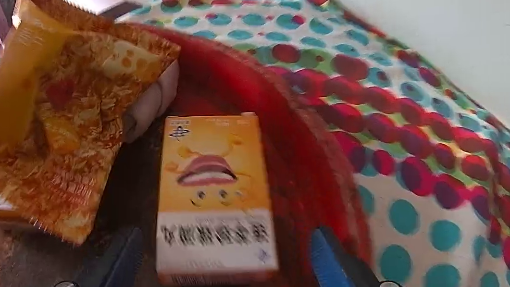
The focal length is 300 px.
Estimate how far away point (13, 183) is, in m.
0.112
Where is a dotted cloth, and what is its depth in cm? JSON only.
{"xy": [449, 188], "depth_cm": 17.0}
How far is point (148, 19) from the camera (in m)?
0.278
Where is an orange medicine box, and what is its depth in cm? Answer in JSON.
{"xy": [215, 209], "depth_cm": 12.8}
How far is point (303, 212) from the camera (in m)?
0.155
